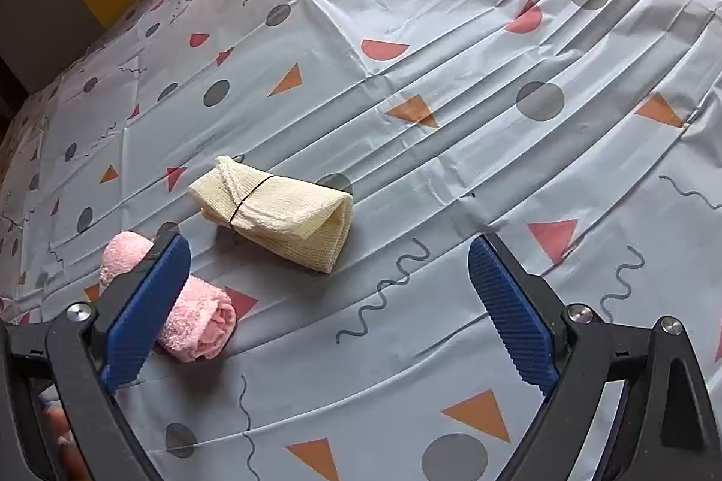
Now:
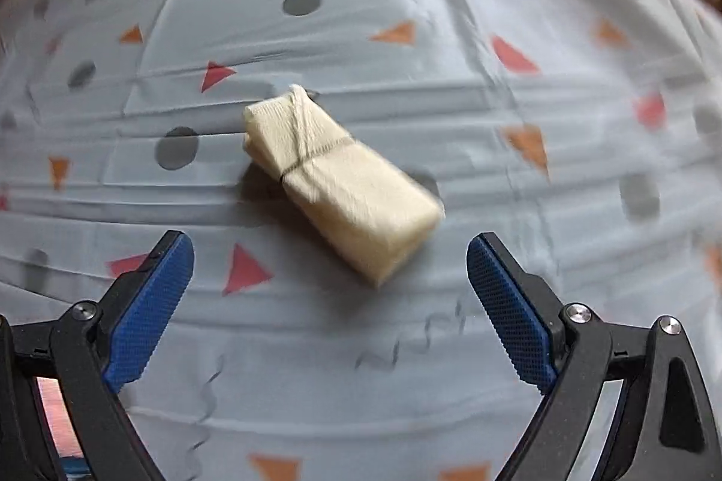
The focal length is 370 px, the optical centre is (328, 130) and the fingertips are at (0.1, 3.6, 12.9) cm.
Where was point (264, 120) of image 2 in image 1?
[203, 190]
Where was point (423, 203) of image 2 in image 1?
[331, 193]
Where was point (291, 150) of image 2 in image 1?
[229, 202]
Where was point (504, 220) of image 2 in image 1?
[411, 178]
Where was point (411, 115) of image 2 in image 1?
[316, 139]
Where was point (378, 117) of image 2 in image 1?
[291, 153]
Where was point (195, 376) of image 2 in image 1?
[231, 401]
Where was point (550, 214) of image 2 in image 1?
[451, 155]
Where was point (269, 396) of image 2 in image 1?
[284, 393]
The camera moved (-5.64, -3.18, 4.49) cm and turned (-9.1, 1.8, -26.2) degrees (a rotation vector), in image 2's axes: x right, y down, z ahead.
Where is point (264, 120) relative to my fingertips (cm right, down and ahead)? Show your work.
Match in image 1: (203, 190)
Lens distortion: too large to triangulate
Estimated depth ≈ 18.0 cm
Right of the camera = (x − centre x) × depth / focal length = (264 − 328) × 18.0 / 370 = -3.1 cm
Down from the camera = (y − centre y) × depth / focal length = (120 − 130) × 18.0 / 370 = -0.5 cm
From the fingertips = (right, down, depth) − fingertips = (-3.1, -0.5, 18.0) − (0.1, 3.6, 12.9) = (-3.2, -4.1, 5.1) cm
If I closed now, would that point be between the fingertips? no
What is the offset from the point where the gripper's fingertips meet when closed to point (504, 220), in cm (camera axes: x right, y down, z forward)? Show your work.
Match in image 1: (411, 178)
Lens distortion: too large to triangulate
Estimated depth ≈ 16.6 cm
Right of the camera ≈ 8.8 cm
Down from the camera ≈ 4.5 cm
From the fingertips = (right, down, depth) − fingertips = (8.8, 4.5, 16.6) − (0.1, 3.6, 12.9) = (8.7, 0.9, 3.7) cm
If I closed now, would that point be between the fingertips? no
